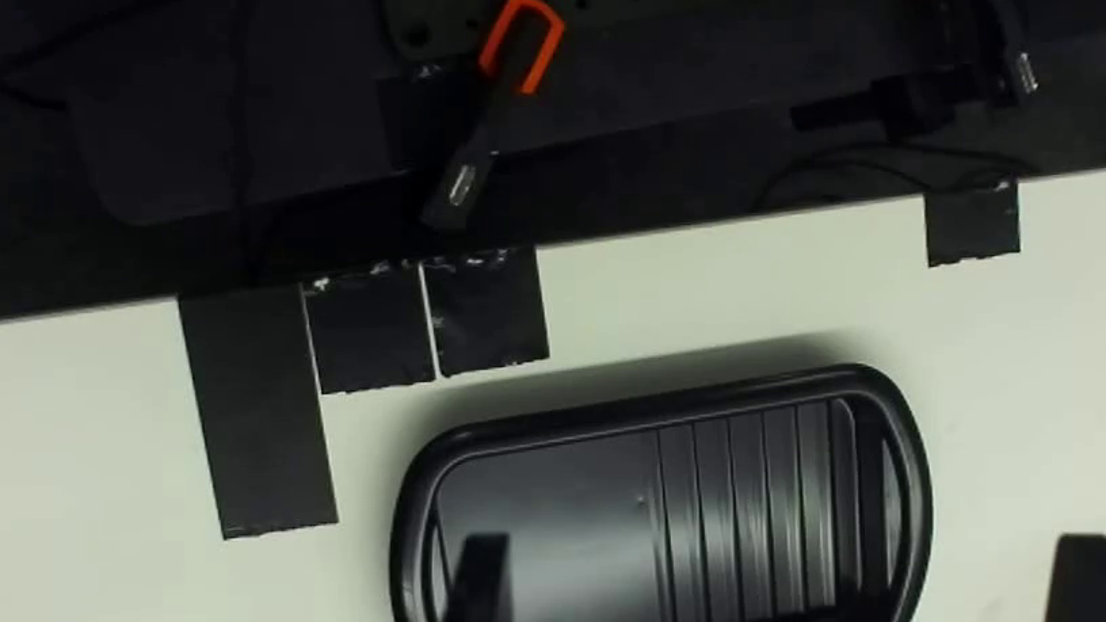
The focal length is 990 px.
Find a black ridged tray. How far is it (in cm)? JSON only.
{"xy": [656, 552], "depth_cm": 48.0}
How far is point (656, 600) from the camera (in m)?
0.486
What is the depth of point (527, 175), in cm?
113.4
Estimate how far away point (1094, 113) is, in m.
1.312
